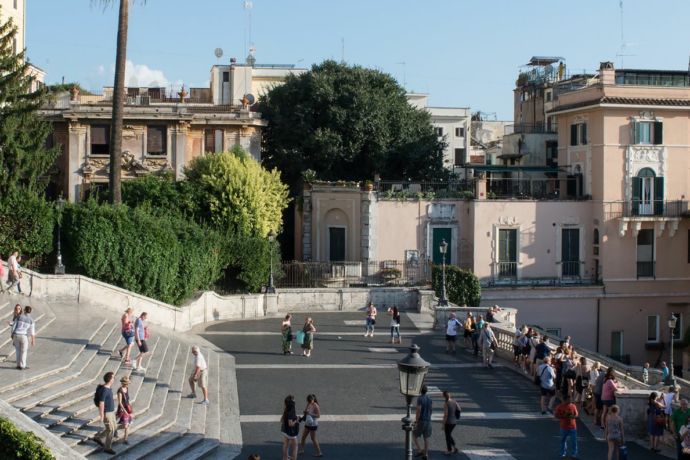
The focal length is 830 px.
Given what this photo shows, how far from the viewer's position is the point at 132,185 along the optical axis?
3899 cm

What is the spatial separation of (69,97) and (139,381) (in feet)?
94.9

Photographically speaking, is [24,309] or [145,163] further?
[145,163]

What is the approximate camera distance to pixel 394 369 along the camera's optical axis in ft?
83.0

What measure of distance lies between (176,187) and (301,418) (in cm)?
2371

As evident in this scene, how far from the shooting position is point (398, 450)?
18.3 metres

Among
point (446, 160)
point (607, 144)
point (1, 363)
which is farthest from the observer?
point (446, 160)

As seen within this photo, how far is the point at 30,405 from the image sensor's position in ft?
54.4

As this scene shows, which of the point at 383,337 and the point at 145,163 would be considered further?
the point at 145,163

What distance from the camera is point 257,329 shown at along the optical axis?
1237 inches

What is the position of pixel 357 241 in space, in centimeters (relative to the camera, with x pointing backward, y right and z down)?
(-4326, 60, 60)

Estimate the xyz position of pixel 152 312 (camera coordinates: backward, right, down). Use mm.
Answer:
(-28559, -6656, 2835)

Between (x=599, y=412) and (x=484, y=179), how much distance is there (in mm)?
23237

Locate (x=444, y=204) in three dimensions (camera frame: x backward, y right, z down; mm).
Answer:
(-43166, 5053, -1343)

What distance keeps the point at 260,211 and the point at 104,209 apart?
402 inches

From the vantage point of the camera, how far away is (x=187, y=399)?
2062 centimetres

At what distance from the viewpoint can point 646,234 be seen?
4413 cm

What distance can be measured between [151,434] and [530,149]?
1540 inches

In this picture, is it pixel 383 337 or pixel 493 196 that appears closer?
pixel 383 337

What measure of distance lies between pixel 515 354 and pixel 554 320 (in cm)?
1666

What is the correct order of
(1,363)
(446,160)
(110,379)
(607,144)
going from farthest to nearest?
1. (446,160)
2. (607,144)
3. (1,363)
4. (110,379)

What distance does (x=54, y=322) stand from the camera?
24108 millimetres

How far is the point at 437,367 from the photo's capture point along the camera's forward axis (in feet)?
85.6
